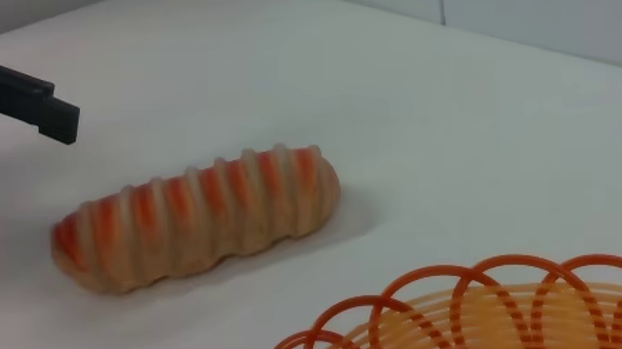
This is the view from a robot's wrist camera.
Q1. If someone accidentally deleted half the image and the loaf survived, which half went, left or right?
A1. Right

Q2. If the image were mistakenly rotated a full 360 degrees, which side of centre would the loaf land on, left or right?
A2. Left

